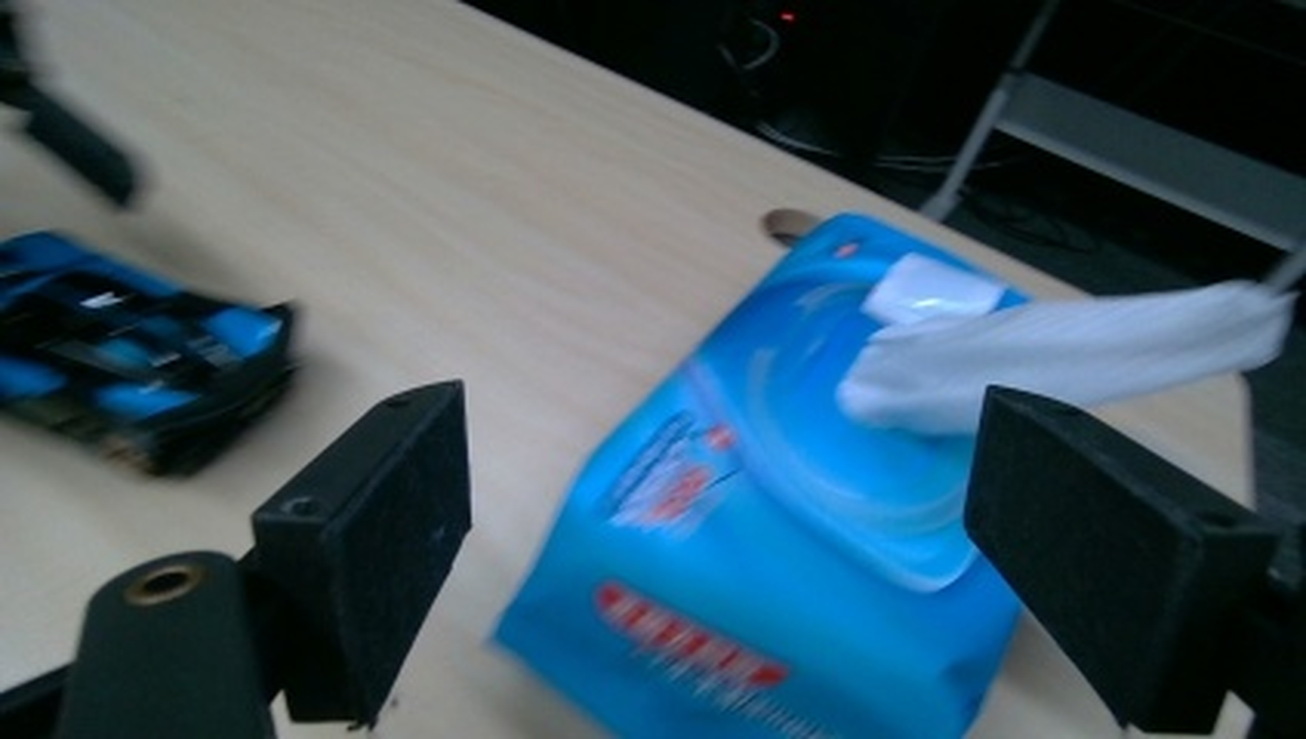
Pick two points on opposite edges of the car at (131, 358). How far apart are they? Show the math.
Actual size ≈ 6.6 cm
Edge pixels: (102, 452), (156, 279)
Size in pixels = √((156 − 102)² + (452 − 279)²) = 181 px
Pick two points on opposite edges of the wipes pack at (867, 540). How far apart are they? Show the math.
Actual size ≈ 11.4 cm
Edge pixels: (633, 413), (1015, 620)
Size in pixels = √((1015 − 633)² + (620 − 413)²) = 434 px
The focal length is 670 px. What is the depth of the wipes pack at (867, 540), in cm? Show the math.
Distance from the camera = focal length × actual size ÷ size in pixels = 670 × 11.4 ÷ 434 = 17.6 cm
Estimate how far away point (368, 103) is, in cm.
42.0
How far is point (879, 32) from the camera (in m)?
1.564
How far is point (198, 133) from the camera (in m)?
0.366
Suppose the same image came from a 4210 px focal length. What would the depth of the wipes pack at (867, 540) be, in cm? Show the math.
Distance from the camera = focal length × actual size ÷ size in pixels = 4210 × 11.4 ÷ 434 = 110.6 cm
